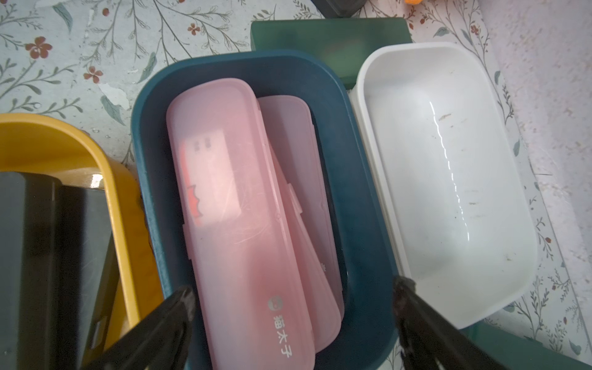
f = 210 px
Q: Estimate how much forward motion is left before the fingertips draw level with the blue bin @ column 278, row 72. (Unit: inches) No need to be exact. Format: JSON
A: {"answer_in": 6}
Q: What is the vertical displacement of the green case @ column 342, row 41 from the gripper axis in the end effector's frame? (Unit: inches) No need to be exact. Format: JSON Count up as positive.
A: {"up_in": 5}
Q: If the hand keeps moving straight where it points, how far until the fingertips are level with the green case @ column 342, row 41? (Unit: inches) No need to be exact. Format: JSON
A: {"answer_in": 9}
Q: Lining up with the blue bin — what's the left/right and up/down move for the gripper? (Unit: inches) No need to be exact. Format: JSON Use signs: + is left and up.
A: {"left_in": 1, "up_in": 3}
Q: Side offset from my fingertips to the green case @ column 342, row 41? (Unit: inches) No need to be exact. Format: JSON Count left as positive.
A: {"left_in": -2}
